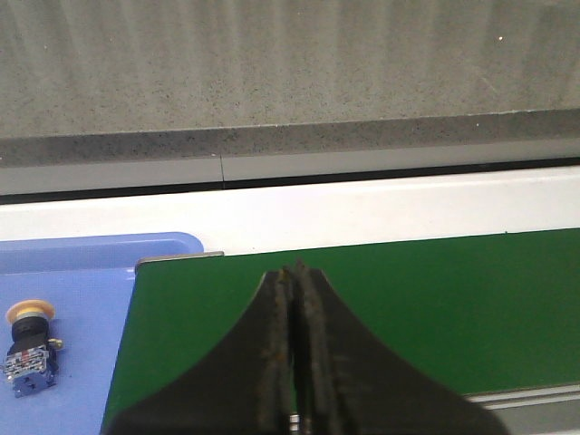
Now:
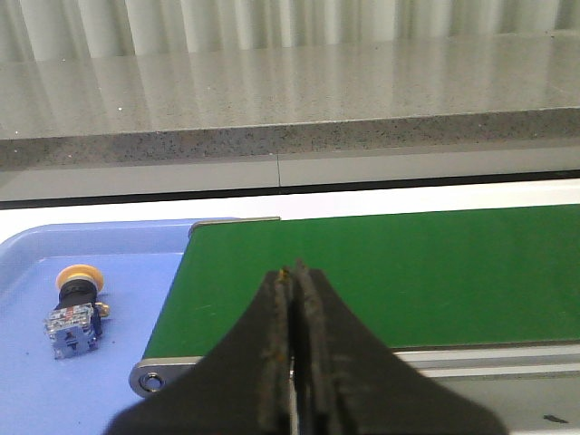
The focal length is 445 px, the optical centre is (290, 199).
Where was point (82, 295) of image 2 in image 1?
[35, 335]
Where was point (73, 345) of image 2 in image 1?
[32, 386]
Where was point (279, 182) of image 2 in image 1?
[223, 176]
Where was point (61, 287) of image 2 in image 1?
[12, 324]
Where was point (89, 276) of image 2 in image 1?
[39, 311]
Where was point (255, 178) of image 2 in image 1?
[198, 174]
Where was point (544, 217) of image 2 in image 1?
[457, 249]
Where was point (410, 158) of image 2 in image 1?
[348, 156]
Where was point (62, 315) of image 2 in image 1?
[17, 360]
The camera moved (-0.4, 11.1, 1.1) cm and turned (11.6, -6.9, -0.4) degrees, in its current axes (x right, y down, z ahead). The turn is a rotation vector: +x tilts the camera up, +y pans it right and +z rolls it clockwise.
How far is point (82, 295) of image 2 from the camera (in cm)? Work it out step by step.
Match in image 1: (35, 335)
Lens distortion: small
Without the rotation = (35, 335) rotated by (-11.6, 6.9, 0.4) degrees = (83, 428)
Parallax in y = 428 − 295 = 133 px
Pixels from centre = 428 − 199 = 229 px
Depth = (focal length × move down − pixels from centre × move ahead) / parallax = (445 × 11.1 − 229 × 1.1) / 133 = (4939.5 − 251.9) / 133 = 4687.6 / 133 = 35.2 cm
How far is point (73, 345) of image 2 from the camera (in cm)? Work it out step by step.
Match in image 1: (32, 386)
Lens distortion: small
Without the rotation = (32, 386) rotated by (-11.6, 6.9, 0.4) degrees = (74, 485)
Parallax in y = 485 − 345 = 140 px
Pixels from centre = 485 − 199 = 286 px
Depth = (focal length × move down − pixels from centre × move ahead) / parallax = (445 × 11.1 − 286 × 1.1) / 140 = (4939.5 − 314.6) / 140 = 4624.9 / 140 = 33.0 cm
